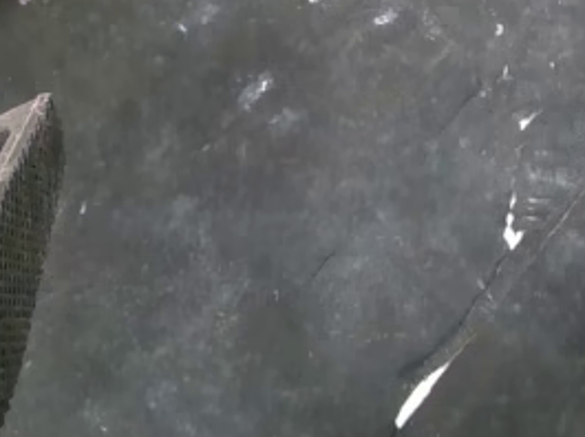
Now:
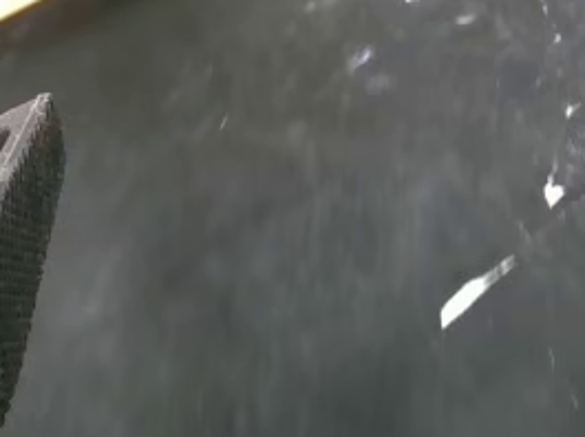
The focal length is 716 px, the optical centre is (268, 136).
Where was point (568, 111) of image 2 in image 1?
[522, 125]
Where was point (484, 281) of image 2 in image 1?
[444, 358]
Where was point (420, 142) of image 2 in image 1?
[345, 193]
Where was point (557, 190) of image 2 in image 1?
[517, 235]
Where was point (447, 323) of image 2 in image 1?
[403, 430]
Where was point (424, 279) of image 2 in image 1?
[371, 369]
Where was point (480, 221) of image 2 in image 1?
[430, 287]
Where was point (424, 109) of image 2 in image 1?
[346, 147]
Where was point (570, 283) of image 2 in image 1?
[545, 347]
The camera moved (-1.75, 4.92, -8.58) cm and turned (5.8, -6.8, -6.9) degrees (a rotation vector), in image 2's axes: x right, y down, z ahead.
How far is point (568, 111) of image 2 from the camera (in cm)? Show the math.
Match in image 1: (522, 125)
Lens distortion: small
With the camera's turn undone = (522, 125) rotated by (-5.8, 6.8, 6.9) degrees = (619, 237)
Shift in y = 237 − 111 = 126 px
Pixels from centre = 237 − 136 = 101 px
Depth = (focal length × move down − pixels from centre × move ahead) ÷ shift = (716 × 4.92 − 101 × (-8.58)) ÷ 126 = (3522.72 − (-866.58)) ÷ 126 = 4389.3 ÷ 126 = 34.8 cm
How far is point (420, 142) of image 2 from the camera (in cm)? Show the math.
Match in image 1: (345, 193)
Lens distortion: small
With the camera's turn undone = (345, 193) rotated by (-5.8, 6.8, 6.9) degrees = (422, 283)
Shift in y = 283 − 142 = 141 px
Pixels from centre = 283 − 136 = 147 px
Depth = (focal length × move down − pixels from centre × move ahead) ÷ shift = (716 × 4.92 − 147 × (-8.58)) ÷ 141 = (3522.72 − (-1261.26)) ÷ 141 = 4783.98 ÷ 141 = 33.9 cm
